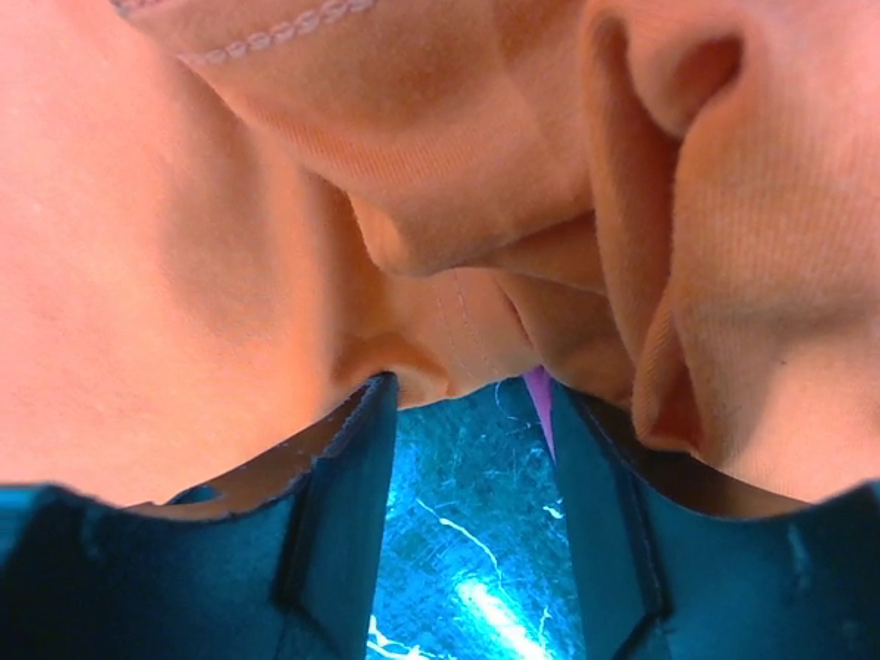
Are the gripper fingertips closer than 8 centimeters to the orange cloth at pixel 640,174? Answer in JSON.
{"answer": false}

